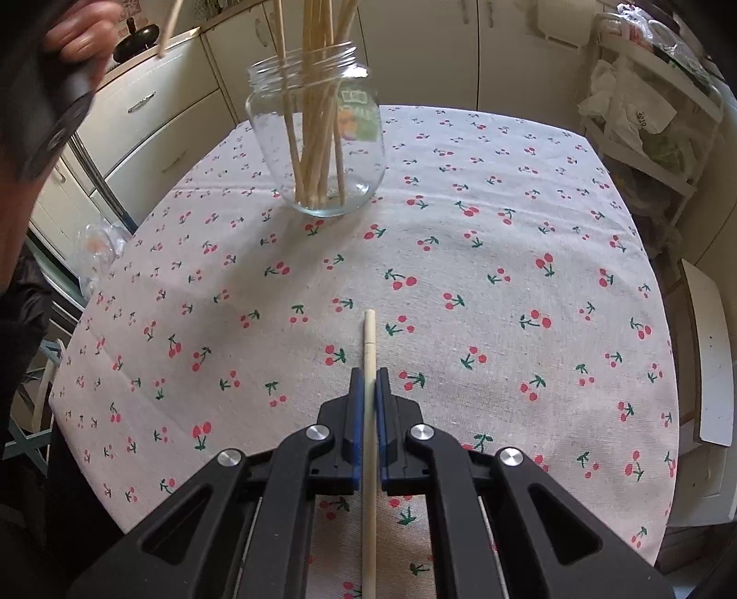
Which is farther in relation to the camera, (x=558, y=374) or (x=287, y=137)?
(x=287, y=137)

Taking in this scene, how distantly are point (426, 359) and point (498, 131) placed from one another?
10.45 inches

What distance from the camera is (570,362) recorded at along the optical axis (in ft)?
0.384

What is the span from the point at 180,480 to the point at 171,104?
133.5 cm

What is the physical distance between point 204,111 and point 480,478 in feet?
4.835

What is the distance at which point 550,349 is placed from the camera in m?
0.124

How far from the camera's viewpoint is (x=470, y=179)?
202mm

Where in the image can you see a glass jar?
[317, 134]

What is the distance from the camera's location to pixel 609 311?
4.94 inches

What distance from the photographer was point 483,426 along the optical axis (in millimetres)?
111

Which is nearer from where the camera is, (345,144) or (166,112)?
(345,144)

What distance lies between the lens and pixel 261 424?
0.125 m

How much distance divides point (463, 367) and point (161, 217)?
33.5 cm

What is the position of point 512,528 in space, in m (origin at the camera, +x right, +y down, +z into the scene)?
(0.033, 0.051, 0.044)

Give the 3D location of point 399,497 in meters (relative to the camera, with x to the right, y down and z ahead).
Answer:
(0.012, 0.080, 0.100)

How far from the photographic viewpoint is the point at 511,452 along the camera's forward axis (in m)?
0.065

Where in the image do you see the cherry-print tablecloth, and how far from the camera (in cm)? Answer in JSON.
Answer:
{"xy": [483, 258], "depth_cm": 15.9}

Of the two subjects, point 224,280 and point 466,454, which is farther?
point 224,280

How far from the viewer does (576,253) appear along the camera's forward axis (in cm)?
15.0
